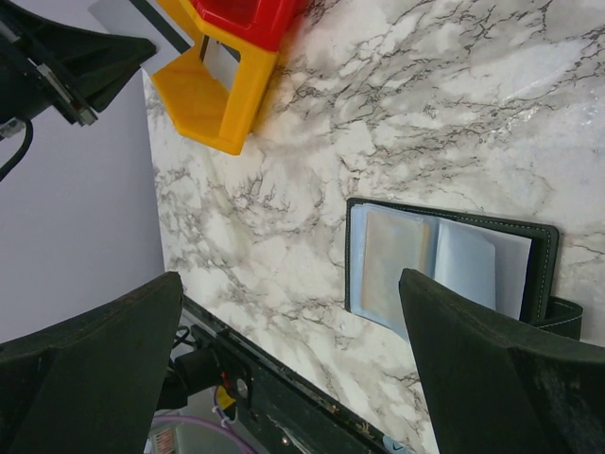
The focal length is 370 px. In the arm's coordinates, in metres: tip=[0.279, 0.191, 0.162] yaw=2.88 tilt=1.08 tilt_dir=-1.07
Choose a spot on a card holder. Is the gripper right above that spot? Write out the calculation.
Card holder: pixel (553, 314)
Spot straight below the gripper: (467, 234)
Offset right in the image: about 0.049 m
Offset up in the image: about -0.040 m
Image right, in the arm's axes = (cos(yaw), sin(yaw)) = (cos(2.88), sin(2.88)) = (-0.966, 0.259)
Image up, in the arm's axes = (-sin(yaw), cos(yaw)) = (-0.259, -0.966)
Move = offset right * image right + offset up * image up = 0.049 * (-0.966, 0.259) + (-0.040) * (-0.259, -0.966) = (-0.037, 0.051) m
Target = tip + move = (0.279, 0.191) + (-0.037, 0.051) = (0.242, 0.242) m
Length of the move = sqrt((-0.037)^2 + 0.051^2) = 0.063 m
Lined up (within 0.02 m)? 0.063 >= 0.02, so no
